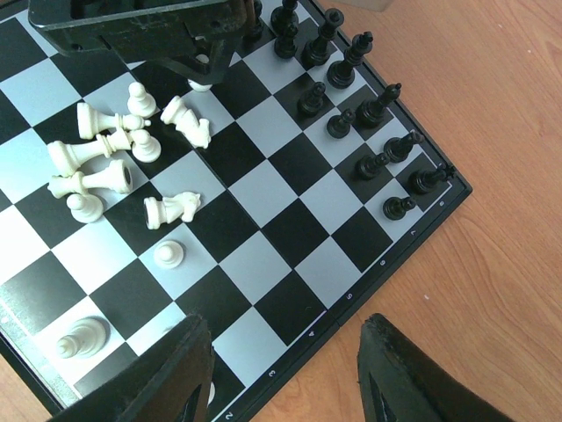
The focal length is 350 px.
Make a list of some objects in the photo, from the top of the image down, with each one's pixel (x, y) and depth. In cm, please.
- black chess piece: [284, 46]; 22.6 cm
- black chess piece: [315, 52]; 23.1 cm
- black chess piece: [341, 74]; 23.1 cm
- black chess piece: [311, 101]; 22.3 cm
- white chess piece: [140, 103]; 19.7 cm
- black chess piece: [370, 112]; 23.3 cm
- white chess piece: [91, 121]; 18.4 cm
- white chess piece: [146, 148]; 19.4 cm
- black chess piece: [398, 149]; 22.8 cm
- white chess piece: [67, 158]; 17.8 cm
- black chess piece: [368, 167]; 22.5 cm
- white chess piece: [117, 177]; 17.9 cm
- black chess piece: [421, 182]; 23.4 cm
- white chess piece: [184, 206]; 19.4 cm
- white chess piece: [87, 208]; 18.0 cm
- black chess piece: [395, 208]; 22.3 cm
- chessboard: [252, 219]; 21.0 cm
- white chess piece: [169, 254]; 19.0 cm
- white chess piece: [85, 338]; 16.8 cm

